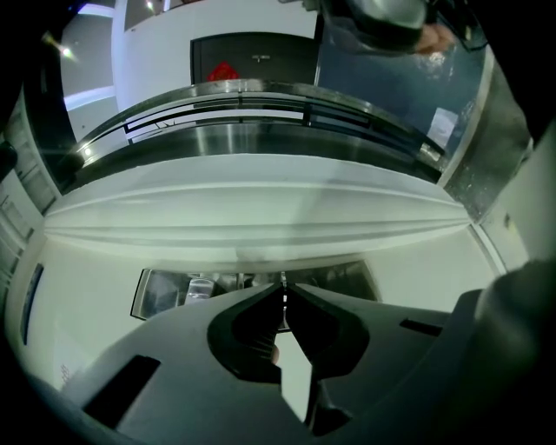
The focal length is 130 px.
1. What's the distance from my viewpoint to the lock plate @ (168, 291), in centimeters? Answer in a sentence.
The depth is 12.0 centimeters.
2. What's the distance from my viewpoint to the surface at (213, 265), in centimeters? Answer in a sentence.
The depth is 15.3 centimeters.
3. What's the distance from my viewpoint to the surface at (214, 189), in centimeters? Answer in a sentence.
The depth is 18.4 centimeters.
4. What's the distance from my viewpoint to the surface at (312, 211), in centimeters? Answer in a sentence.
The depth is 18.8 centimeters.
